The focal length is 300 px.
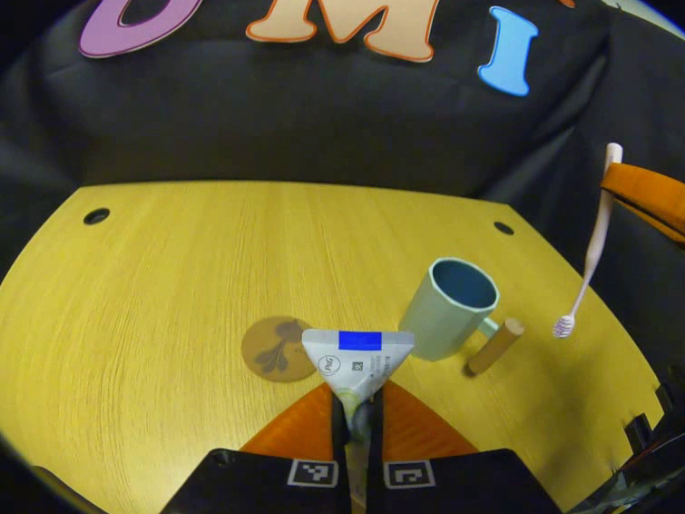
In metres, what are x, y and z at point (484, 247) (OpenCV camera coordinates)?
(0.277, -0.024, 0.522)

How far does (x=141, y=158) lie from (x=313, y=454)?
60.0 cm

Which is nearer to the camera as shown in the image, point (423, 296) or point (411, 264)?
point (423, 296)

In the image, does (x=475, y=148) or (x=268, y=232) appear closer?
(x=268, y=232)

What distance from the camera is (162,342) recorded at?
0.238 m

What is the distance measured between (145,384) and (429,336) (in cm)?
27.9

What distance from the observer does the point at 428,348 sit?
27.3 cm

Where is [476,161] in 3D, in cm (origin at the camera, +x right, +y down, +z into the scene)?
(32.1, -26.9, 61.8)

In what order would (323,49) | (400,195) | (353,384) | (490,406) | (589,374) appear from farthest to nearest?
(400,195)
(323,49)
(589,374)
(490,406)
(353,384)

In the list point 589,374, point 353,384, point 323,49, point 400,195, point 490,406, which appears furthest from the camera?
point 400,195

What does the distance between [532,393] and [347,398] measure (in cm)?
29.0

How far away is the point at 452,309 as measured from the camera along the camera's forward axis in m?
0.230

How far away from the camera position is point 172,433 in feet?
0.545

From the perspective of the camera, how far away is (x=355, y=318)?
1.045ft

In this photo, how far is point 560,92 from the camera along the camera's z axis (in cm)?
49.3

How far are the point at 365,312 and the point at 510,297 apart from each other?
0.250m

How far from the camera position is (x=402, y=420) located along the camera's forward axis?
3.69 inches

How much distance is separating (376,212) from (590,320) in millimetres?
493

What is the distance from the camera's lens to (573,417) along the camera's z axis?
22.3cm

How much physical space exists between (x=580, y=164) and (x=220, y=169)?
0.968 metres

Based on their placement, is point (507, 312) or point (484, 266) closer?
point (507, 312)

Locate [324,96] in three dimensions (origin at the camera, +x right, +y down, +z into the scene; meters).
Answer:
(-0.038, -0.331, 0.454)

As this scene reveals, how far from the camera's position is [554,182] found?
0.702 m
